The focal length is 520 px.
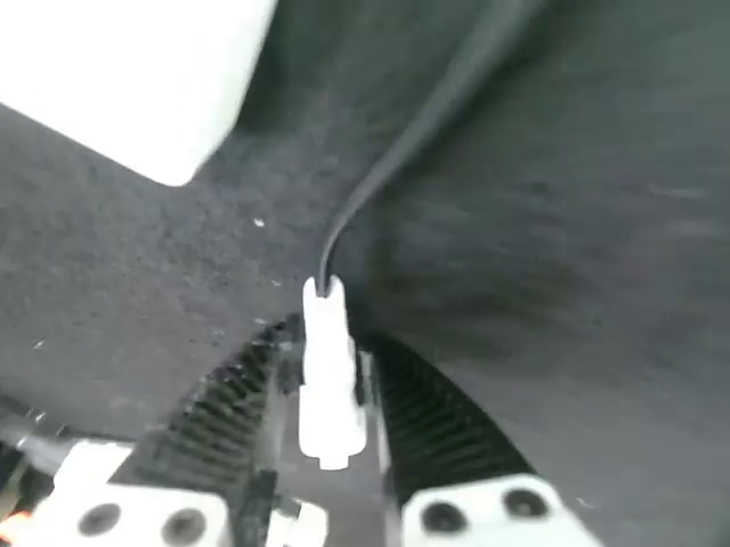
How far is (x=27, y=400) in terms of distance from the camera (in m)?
0.20

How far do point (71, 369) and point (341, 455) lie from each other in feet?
0.35

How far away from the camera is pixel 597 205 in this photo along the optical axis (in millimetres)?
90

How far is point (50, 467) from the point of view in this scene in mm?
245

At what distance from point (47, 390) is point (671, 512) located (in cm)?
21.5

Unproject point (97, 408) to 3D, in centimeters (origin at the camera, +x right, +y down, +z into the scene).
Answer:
(-9.6, 5.2, 19.2)

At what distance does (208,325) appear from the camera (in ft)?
0.47

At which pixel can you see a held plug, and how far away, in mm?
(332, 382), 115 mm

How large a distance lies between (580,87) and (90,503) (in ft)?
0.31

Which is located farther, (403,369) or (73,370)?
(73,370)

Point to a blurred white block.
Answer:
(127, 68)

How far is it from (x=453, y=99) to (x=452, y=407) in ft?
0.18

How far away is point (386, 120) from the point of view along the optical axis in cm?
8.7

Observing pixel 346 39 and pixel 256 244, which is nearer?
pixel 346 39

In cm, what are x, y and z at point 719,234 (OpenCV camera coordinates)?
(6.1, -0.5, 8.9)

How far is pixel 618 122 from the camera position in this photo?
78mm

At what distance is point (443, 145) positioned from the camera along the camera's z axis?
88 mm

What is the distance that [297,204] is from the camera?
0.344ft

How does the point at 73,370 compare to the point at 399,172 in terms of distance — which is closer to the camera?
the point at 399,172
